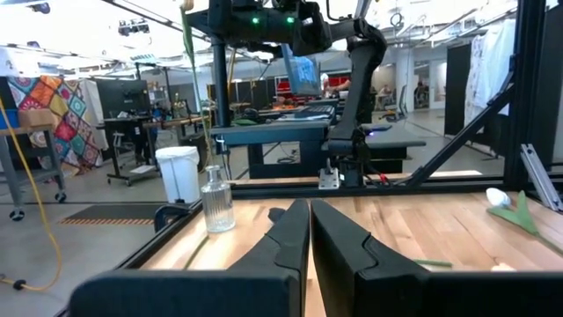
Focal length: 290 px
1. Depth estimate for pixel column 47, row 80, please.
436 cm
2. does pixel column 346, row 293 sit further than 10 cm away from the lens
no
3. Would you say pixel column 46, row 113 is behind pixel column 82, row 177, depth-wise, from the camera's view?
no
4. What is the distance between the camera and pixel column 369, row 71?
69 cm
5. I need to know if pixel column 55, row 136 is closer than 990 cm to the camera.
yes
6. Report the depth value at pixel column 120, row 246.
230 cm
7. How far is it from pixel column 46, row 113 over to pixel column 369, row 71?
417 cm
